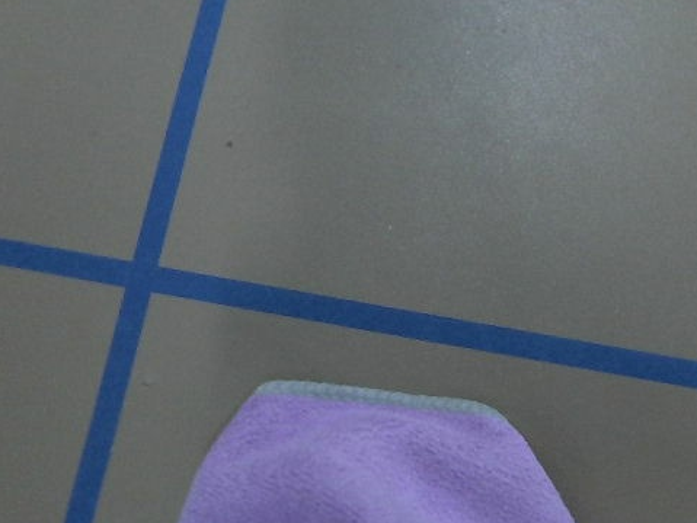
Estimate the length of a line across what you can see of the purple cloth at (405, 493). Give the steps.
Physical span ≈ 12.3 cm
Opposite edges: (189, 493), (556, 493)
Span in pixels = 556 - 189 = 367 px
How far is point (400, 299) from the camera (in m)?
0.253
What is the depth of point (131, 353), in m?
0.249
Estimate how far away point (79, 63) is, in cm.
27.0
